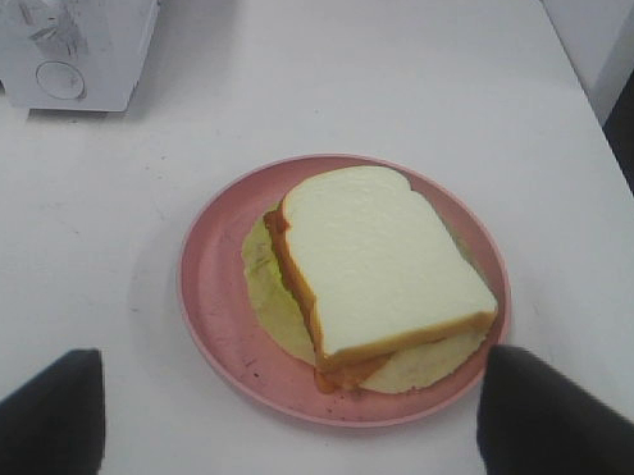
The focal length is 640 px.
**to reach the round button seen at (58, 78) do the jaws go right? Write 1 for yes and 0 for no.**
0

**If you want to line up with the round pink plate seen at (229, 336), is it a left or a right move?**
left

**How far off are the gripper fingertips from the sandwich? Give it in cm. Round it. Digits only.**
25

